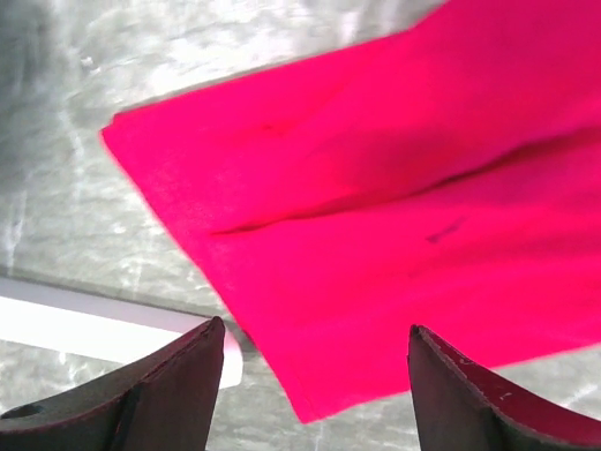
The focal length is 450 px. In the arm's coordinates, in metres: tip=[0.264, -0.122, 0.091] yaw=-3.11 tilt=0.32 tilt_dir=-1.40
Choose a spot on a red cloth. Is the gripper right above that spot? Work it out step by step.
Red cloth: at (479, 175)
Going straight down, the gripper lands at: (330, 227)
Gap right in the image: about 0.065 m
Gap up in the image: about 0.028 m
Image right, in the arm's axes = (cos(yaw), sin(yaw)) = (cos(-3.11), sin(-3.11)) = (-1.000, -0.032)
Image up, in the arm's axes = (-sin(yaw), cos(yaw)) = (0.032, -1.000)
Move = gap right * image right + gap up * image up = 0.065 * (-1.000, -0.032) + 0.028 * (0.032, -1.000) = (-0.064, -0.030) m
New position = tip + move = (0.264, -0.122) + (-0.064, -0.030) = (0.200, -0.152) m
Distance to move = sqrt((-0.064)^2 + (-0.030)^2) = 0.071 m
Lined up (within 0.02 m)? 0.071 >= 0.02, so no
